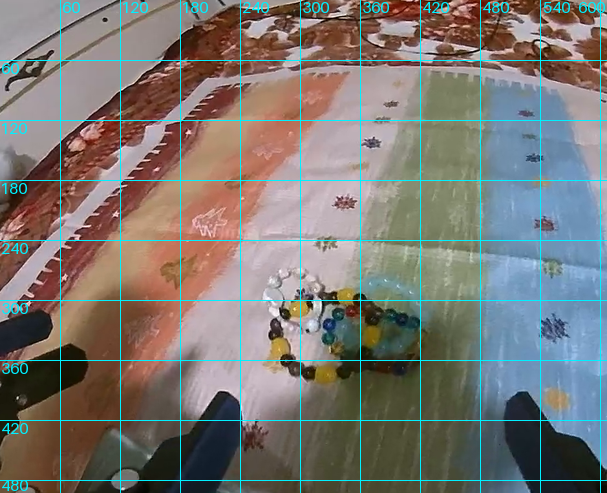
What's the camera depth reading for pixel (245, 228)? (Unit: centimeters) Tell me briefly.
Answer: Pixel (245, 228) is at a depth of 39.0 cm.
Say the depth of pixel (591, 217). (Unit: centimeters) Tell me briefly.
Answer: Along the camera's viewing axis, pixel (591, 217) is 30.6 cm out.
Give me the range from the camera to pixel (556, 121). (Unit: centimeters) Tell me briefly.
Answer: From where the picture was taken, pixel (556, 121) is about 43.8 cm away.
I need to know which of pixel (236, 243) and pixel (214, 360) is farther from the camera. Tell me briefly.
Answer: Of pixel (236, 243) and pixel (214, 360), the one sitting further away is pixel (236, 243).
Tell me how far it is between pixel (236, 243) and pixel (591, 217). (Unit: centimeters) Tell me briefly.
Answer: Pixel (236, 243) and pixel (591, 217) sit about 34.2 cm from each other.
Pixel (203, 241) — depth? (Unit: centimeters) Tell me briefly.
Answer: Along the camera's viewing axis, pixel (203, 241) is 38.9 cm out.
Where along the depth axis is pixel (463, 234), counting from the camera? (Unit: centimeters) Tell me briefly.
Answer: Measured from the camera, pixel (463, 234) is 32.6 cm away.
